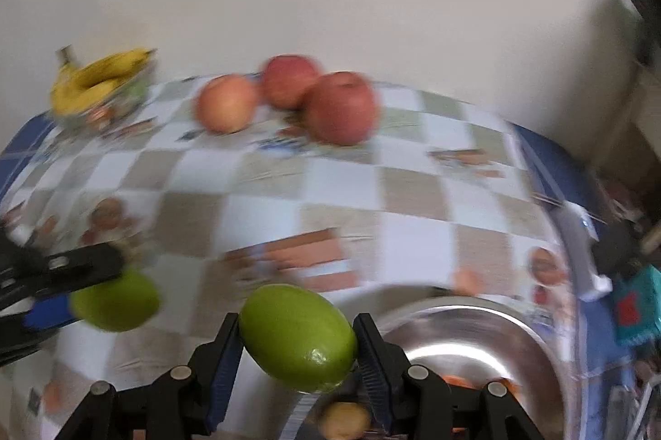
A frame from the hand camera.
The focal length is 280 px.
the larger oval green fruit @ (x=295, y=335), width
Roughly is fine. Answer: 2 in
